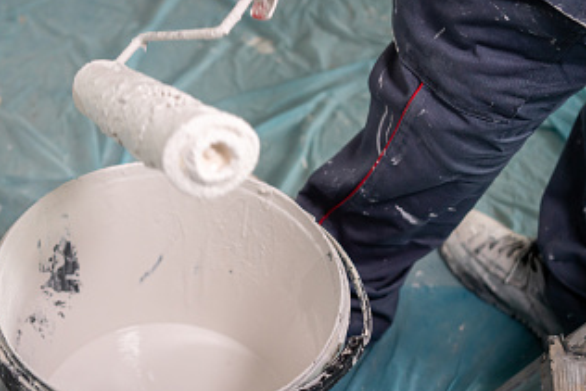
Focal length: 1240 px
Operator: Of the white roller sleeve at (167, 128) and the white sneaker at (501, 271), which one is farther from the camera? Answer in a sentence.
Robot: The white sneaker is further away.
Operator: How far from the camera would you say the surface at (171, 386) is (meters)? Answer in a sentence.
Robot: It's about 1.32 metres away.
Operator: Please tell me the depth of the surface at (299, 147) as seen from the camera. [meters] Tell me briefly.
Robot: Around 1.68 metres.
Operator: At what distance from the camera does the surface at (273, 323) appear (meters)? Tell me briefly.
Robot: Looks like 1.33 metres.
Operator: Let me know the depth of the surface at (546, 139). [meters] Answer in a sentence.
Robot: That's 1.77 metres.
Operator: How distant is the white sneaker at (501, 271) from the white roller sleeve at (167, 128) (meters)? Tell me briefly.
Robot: Approximately 0.69 metres.
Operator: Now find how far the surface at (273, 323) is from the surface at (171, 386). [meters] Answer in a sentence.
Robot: That's roughly 0.13 metres.
